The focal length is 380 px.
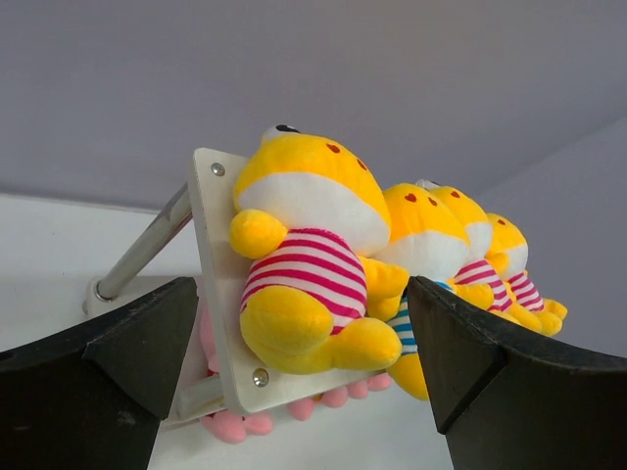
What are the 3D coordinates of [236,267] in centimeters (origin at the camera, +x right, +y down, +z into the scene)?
(-5.7, 1.9, 27.3)

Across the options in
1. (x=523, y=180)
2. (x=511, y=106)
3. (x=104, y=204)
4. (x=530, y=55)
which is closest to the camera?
(x=530, y=55)

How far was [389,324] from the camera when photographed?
0.31 meters

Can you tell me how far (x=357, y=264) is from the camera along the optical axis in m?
0.26

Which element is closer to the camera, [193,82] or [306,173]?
[306,173]

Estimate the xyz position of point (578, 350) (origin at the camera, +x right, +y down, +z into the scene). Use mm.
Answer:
(52, 22, 75)

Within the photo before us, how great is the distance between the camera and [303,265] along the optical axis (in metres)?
0.23

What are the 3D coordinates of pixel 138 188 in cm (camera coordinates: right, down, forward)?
(-27.2, -8.0, 58.3)

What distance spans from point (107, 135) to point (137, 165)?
71 mm

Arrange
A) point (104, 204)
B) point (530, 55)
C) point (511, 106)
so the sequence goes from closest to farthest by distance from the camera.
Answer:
point (530, 55) → point (104, 204) → point (511, 106)

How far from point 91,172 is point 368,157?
0.43 meters

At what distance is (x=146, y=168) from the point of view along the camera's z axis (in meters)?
0.54

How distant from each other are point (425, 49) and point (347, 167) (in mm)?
298

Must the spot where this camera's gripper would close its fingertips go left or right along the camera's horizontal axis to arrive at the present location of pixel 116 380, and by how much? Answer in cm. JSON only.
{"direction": "left", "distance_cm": 4.1}

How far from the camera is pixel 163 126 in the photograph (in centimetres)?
47.8

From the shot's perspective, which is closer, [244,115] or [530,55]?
[244,115]

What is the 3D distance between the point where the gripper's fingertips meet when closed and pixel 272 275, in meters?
0.08

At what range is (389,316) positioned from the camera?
1.011ft

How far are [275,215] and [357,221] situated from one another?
0.06 metres

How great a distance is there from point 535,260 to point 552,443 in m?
0.92

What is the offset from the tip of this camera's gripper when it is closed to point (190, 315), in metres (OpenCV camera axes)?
(-0.041, 0.012, -0.007)

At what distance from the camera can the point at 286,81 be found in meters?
0.46

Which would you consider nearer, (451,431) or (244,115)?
(451,431)

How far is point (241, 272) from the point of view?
0.896 ft

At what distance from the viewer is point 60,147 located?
18.31 inches

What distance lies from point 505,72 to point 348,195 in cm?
44.4

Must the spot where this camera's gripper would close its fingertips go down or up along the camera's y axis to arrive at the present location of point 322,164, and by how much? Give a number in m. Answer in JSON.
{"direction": "up", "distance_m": 0.067}
